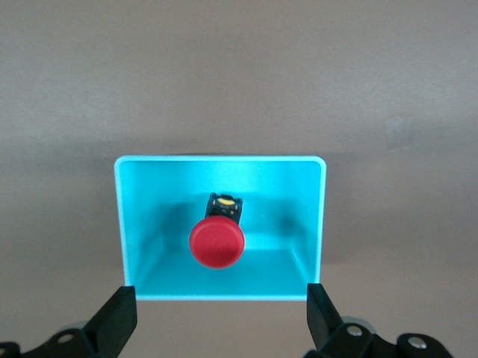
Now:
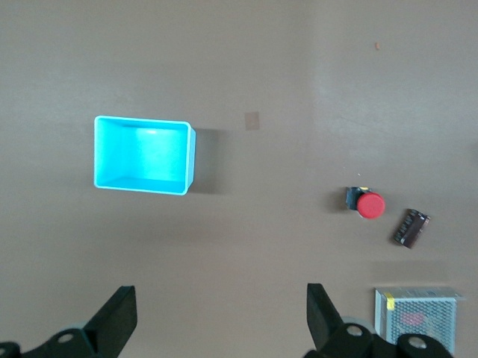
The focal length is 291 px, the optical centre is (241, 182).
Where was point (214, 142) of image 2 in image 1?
[332, 177]
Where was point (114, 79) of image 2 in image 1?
[135, 71]
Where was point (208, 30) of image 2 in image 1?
out of view
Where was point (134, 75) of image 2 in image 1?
[173, 61]
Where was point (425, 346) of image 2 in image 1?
on the gripper
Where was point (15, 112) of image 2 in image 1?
out of view
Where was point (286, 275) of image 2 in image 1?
out of view
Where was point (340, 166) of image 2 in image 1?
out of view
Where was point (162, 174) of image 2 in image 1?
hidden
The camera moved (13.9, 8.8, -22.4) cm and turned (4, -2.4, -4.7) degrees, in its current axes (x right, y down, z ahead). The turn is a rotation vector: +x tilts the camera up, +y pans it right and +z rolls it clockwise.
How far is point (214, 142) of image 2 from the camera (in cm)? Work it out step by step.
Match in image 1: (332, 177)
Lens distortion: small
Corrected for the turn = (332, 177) rotated by (-4, 2.4, 4.7) degrees = (345, 205)
Parallax in x = 345 − 214 = 131 px
Pixels from centre = 345 − 241 = 104 px
Depth = (focal length × move right − pixels from centre × move ahead) ÷ parallax = (291 × 13.9 − 104 × (-22.4)) ÷ 131 = (4044.9 − (-2329.6)) ÷ 131 = 6374.5 ÷ 131 = 48.7 cm
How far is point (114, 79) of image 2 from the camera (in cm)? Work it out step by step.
Match in image 1: (135, 71)
Lens distortion: small
Corrected for the turn = (135, 71) rotated by (-4, 2.4, 4.7) degrees = (159, 88)
Parallax in x = 159 − 114 = 45 px
Pixels from centre = 159 − 241 = -82 px
Depth = (focal length × move right − pixels from centre × move ahead) ÷ parallax = (291 × 13.9 − (-82) × (-22.4)) ÷ 45 = (4044.9 − 1836.8) ÷ 45 = 2208.1 ÷ 45 = 49.1 cm
